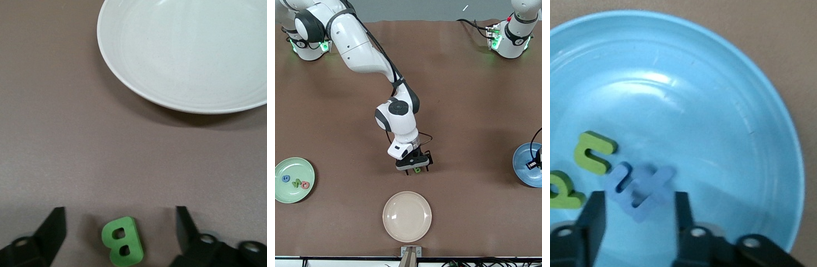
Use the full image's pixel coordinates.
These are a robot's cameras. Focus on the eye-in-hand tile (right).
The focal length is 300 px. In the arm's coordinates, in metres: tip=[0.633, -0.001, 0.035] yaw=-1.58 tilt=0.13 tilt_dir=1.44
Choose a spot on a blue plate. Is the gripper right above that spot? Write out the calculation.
Blue plate: at (717, 94)
Where the gripper would land: (647, 198)
Error right in the picture ≈ 0.044 m
Error up in the picture ≈ 0.066 m
Picture right, in the arm's axes = (cos(yaw), sin(yaw)) = (cos(-1.58), sin(-1.58)) = (-0.009, -1.000)
Picture up, in the arm's axes = (-sin(yaw), cos(yaw)) = (1.000, -0.009)
Move = error right * picture right + error up * picture up = 0.044 * (-0.009, -1.000) + 0.066 * (1.000, -0.009) = (0.066, -0.045) m
Goal = tip + move = (0.633, -0.001) + (0.066, -0.045) = (0.699, -0.046) m
Distance to move = sqrt(0.066^2 + (-0.045)^2) = 0.080 m
Lined up (within 0.02 m)? 0.080 >= 0.02, so no
